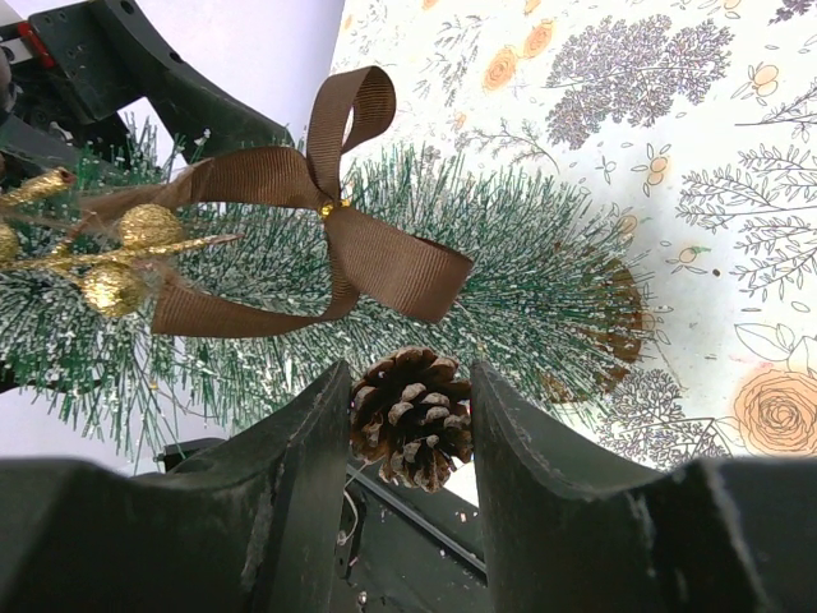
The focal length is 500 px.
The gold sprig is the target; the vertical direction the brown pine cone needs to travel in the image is up.
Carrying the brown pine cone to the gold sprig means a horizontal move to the left in the frame.
